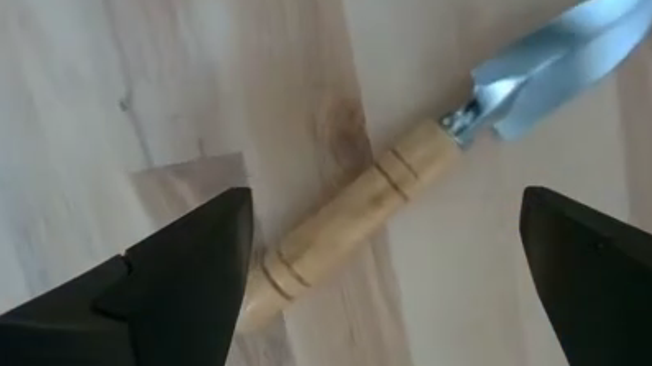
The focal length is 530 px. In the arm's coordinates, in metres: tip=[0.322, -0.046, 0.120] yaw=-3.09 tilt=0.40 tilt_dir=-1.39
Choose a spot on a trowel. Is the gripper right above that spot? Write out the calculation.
Trowel: at (414, 161)
Going straight down, the gripper lands at: (383, 188)
Error right in the picture: about 0.011 m
Error up in the picture: about 0.009 m
Picture right, in the arm's axes = (cos(yaw), sin(yaw)) = (cos(-3.09), sin(-3.09)) = (-0.999, -0.052)
Picture up, in the arm's axes = (-sin(yaw), cos(yaw)) = (0.052, -0.999)
Move = error right * picture right + error up * picture up = 0.011 * (-0.999, -0.052) + 0.009 * (0.052, -0.999) = (-0.011, -0.010) m
Target = tip + move = (0.322, -0.046) + (-0.011, -0.010) = (0.311, -0.056) m
Length of the move = sqrt((-0.011)^2 + (-0.010)^2) = 0.015 m
Lined up (within 0.02 m)? 0.015 < 0.02, so yes
